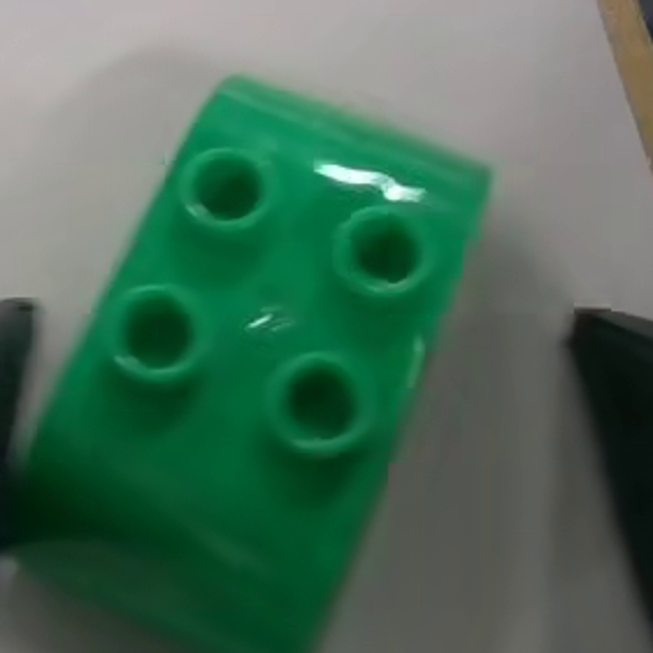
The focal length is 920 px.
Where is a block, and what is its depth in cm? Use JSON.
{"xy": [201, 479], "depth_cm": 8.0}
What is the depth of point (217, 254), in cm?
8.7
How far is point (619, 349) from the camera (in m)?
0.091
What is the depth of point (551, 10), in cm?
11.6
